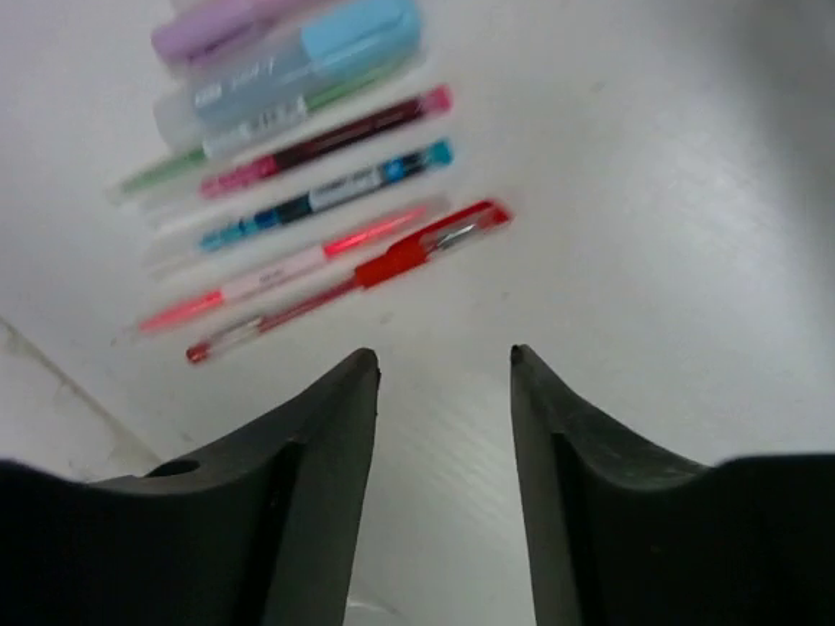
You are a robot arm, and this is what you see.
### If the photo is flipped horizontally, on which side of the red pen at pixel column 484, row 216 would the green pen at pixel column 290, row 114 appear: left or right?
Right

### If the gripper needs to retreat from the green pen at pixel column 290, row 114, does it go left or right from the camera's viewpoint?
Right

